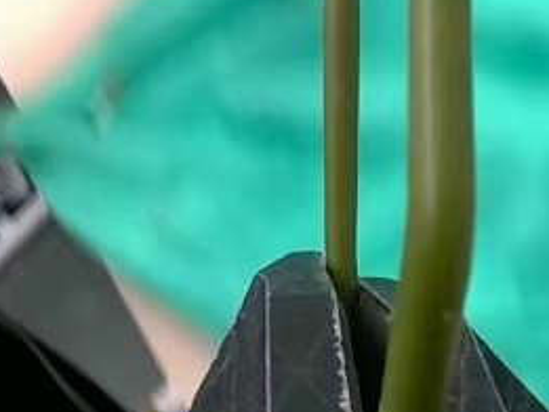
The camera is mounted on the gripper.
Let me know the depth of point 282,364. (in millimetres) It's roughly 68 mm from the lens.
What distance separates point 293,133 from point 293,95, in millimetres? It comes to 16 mm.
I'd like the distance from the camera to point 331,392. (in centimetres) Close to 6.6 cm.
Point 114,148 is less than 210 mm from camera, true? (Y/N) N.
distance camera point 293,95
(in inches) I'd say 11.9 in.
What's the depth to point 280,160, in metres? It's 0.291 m away.
